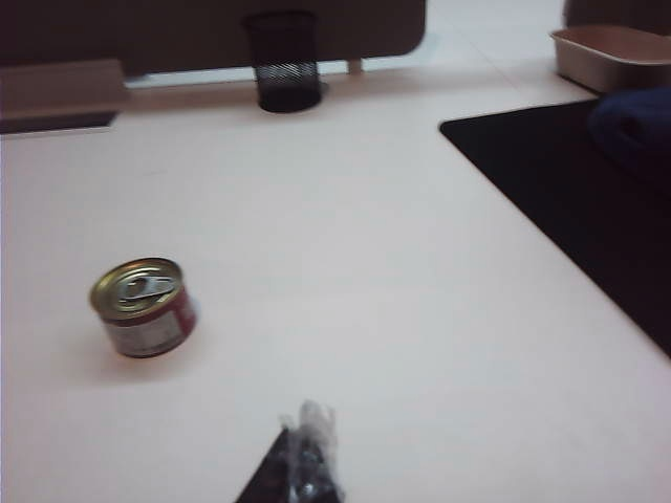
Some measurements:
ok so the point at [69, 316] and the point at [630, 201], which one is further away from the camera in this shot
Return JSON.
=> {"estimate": "point at [630, 201]"}
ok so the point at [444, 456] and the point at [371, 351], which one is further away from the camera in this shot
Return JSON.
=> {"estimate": "point at [371, 351]"}
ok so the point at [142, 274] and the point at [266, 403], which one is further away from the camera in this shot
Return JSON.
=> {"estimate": "point at [142, 274]"}
